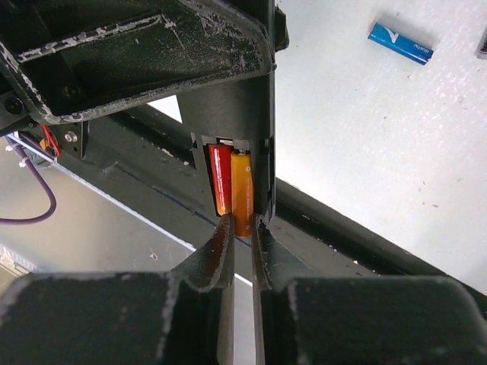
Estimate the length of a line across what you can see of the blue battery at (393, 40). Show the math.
Real size ≈ 4.2 cm
Opposite edges: (372, 30), (429, 58)
Size in the image = √((429 - 372)² + (58 - 30)²) = 64 px
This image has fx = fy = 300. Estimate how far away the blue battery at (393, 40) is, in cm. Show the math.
Distance from the camera = focal length · real size / size in the image = 300 · 4.2 / 64 = 19.7 cm
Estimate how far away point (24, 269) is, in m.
0.68
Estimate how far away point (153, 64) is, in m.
0.10
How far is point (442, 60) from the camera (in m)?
0.20
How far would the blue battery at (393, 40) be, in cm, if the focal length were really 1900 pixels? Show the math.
Distance from the camera = focal length · real size / size in the image = 1900 · 4.2 / 64 = 124.7 cm
